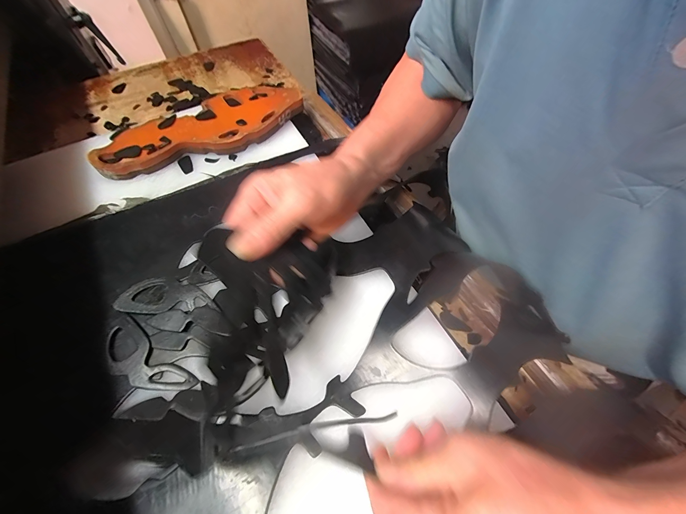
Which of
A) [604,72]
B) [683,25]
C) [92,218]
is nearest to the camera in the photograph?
[683,25]

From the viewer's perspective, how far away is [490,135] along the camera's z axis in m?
0.233

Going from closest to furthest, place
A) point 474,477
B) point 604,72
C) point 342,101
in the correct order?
point 604,72 < point 474,477 < point 342,101

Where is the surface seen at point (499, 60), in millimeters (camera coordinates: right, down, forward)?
(110, -138, 211)

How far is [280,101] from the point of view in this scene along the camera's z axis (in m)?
0.456

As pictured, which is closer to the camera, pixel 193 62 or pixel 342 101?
pixel 193 62

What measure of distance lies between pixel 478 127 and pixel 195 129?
1.240 feet

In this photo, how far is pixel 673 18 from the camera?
0.391 feet

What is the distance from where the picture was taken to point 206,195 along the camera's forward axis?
0.396 meters

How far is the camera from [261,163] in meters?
0.422

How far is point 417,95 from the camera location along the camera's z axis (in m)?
0.324

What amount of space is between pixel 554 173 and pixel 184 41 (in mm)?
1573

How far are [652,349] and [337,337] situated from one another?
0.247m

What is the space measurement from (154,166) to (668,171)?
50.3 centimetres

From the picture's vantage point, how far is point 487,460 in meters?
0.179

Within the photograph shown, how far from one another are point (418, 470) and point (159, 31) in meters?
1.569

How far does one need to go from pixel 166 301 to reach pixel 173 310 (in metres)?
0.015

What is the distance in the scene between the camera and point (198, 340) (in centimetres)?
29.1

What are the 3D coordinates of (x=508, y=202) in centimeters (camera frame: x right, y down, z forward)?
(13.2, -4.3, 24.1)

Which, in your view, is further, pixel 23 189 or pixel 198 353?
pixel 23 189

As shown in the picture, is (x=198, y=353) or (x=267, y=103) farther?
(x=267, y=103)

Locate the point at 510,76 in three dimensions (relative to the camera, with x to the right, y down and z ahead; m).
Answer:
(0.114, -0.123, 0.205)

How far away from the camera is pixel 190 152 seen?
432 millimetres
